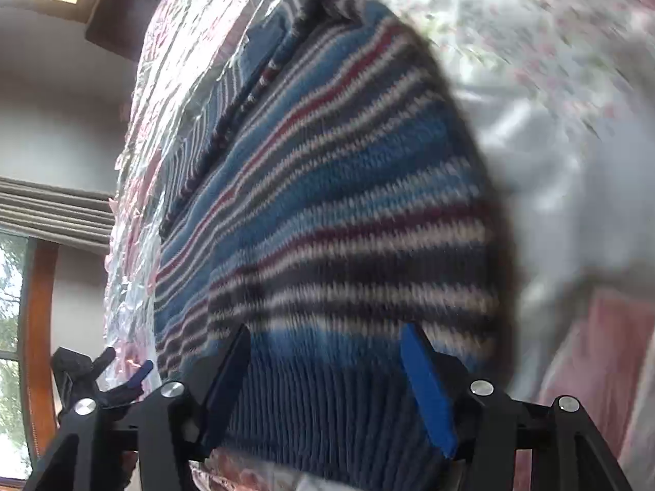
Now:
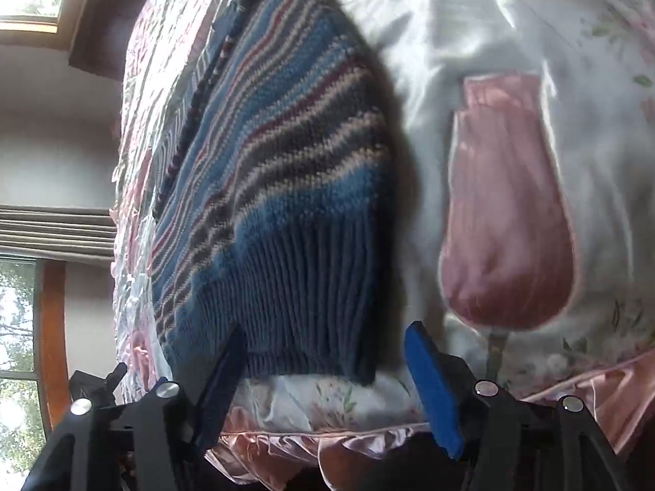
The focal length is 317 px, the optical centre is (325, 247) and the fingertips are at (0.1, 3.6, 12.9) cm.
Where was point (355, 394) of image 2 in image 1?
out of view
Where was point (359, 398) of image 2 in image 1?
out of view
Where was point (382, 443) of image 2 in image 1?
out of view
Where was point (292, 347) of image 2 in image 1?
[336, 467]
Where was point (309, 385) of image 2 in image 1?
out of view
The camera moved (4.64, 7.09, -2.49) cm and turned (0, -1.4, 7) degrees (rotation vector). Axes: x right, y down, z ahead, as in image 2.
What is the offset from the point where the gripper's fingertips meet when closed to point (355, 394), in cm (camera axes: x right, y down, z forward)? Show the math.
Match in image 1: out of view, so can't triangulate
Estimated depth: about 15.9 cm
Right of the camera: about 1.6 cm
Down from the camera: about 8.0 cm
From the fingertips = (right, down, depth) - fingertips = (1.6, 8.0, 15.9) - (0.1, 3.6, 12.9) = (1.5, 4.4, 3.0) cm
If I closed now, would that point be between the fingertips? no
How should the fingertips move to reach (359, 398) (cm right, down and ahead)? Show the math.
Match in image 1: out of view, so can't triangulate
Estimated depth: about 15.8 cm
Right of the camera: about 1.9 cm
Down from the camera: about 8.2 cm
From the fingertips = (right, down, depth) - fingertips = (1.9, 8.2, 15.8) - (0.1, 3.6, 12.9) = (1.8, 4.6, 2.9) cm
If I closed now, would that point be between the fingertips? no
